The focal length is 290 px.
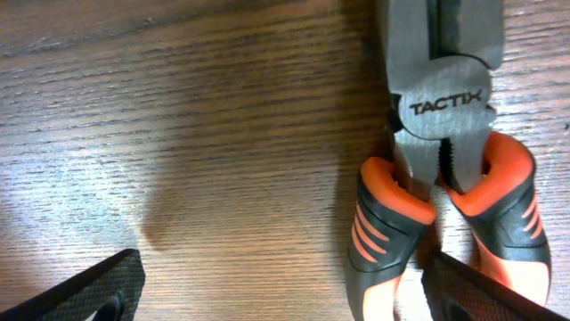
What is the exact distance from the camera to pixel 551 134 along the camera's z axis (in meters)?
0.070

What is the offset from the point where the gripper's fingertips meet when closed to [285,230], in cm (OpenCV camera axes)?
(0.1, -1.2, -0.2)

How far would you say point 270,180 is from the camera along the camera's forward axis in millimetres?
82

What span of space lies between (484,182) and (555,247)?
0.183ft

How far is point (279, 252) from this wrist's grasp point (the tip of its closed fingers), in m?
0.005

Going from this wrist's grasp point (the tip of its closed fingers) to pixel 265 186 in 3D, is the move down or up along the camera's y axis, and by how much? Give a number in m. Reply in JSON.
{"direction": "up", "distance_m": 0.027}

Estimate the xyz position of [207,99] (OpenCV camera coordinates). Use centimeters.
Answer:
(-1.8, -1.5, 7.0)

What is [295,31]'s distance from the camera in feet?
0.198

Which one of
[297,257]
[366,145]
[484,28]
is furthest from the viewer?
[297,257]

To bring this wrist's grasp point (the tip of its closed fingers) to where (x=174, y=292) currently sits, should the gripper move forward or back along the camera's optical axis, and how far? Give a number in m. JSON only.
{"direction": "forward", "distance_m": 0.022}

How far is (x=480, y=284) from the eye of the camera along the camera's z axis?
0.228 feet

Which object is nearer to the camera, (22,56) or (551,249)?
(22,56)

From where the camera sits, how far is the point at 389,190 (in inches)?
2.46

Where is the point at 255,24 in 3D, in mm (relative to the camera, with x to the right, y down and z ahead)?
(-6, -28, 60)

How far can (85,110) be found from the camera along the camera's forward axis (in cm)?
7.3

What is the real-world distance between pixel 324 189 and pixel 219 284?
0.202 feet

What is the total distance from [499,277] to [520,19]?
62 millimetres

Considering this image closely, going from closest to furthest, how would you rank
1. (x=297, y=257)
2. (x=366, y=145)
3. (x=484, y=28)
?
(x=484, y=28)
(x=366, y=145)
(x=297, y=257)

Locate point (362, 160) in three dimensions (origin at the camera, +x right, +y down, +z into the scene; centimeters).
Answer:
(2.1, 0.0, 7.7)

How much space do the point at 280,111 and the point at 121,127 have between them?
42 millimetres

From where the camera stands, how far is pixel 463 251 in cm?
9.4

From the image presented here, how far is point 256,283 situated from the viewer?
0.110m

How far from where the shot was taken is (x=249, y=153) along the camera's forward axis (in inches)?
3.06

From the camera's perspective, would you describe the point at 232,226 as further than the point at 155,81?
Yes

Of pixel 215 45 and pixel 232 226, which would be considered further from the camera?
pixel 232 226
